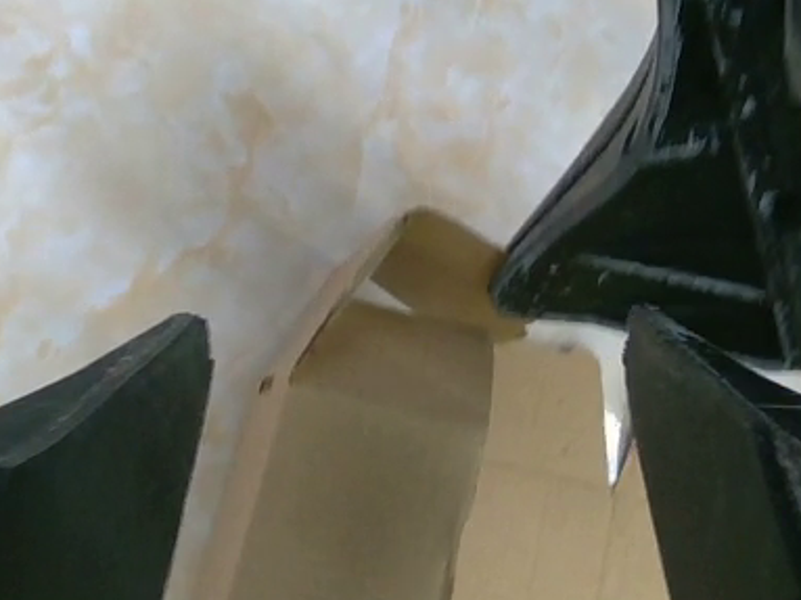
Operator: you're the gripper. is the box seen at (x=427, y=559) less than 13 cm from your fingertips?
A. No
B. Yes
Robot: B
